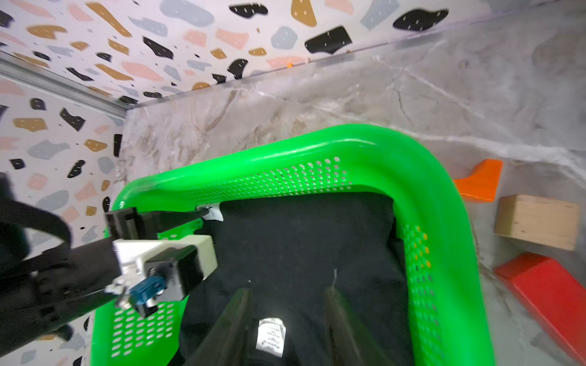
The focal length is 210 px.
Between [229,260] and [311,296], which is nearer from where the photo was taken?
[311,296]

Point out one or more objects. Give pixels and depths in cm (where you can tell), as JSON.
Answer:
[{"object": "orange block", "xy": [479, 183], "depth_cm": 15.5}, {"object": "red block", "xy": [545, 292]}, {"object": "wooden block", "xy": [535, 220]}, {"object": "black folded t-shirt", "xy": [301, 246], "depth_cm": 20.3}]

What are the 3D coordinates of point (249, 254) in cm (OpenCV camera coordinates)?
(-4.5, 7.8, 23.6)

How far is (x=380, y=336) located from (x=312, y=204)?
110 millimetres

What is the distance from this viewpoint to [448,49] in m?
0.203

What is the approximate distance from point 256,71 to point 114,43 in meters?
0.213

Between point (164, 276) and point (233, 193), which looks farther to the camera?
point (233, 193)

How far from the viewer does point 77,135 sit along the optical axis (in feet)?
1.507

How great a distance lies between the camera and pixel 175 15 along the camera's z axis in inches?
9.82

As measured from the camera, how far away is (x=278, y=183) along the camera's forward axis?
0.649ft

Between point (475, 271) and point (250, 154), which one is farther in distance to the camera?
point (250, 154)

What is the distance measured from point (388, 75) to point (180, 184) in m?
0.250

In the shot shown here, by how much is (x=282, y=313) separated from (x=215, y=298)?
9.3cm

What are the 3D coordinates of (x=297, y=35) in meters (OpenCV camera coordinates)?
(0.011, -0.171, 0.258)

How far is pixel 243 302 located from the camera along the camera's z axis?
0.083 metres

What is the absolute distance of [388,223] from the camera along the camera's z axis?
0.165 metres

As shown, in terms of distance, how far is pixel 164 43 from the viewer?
0.973ft

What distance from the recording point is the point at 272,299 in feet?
0.712
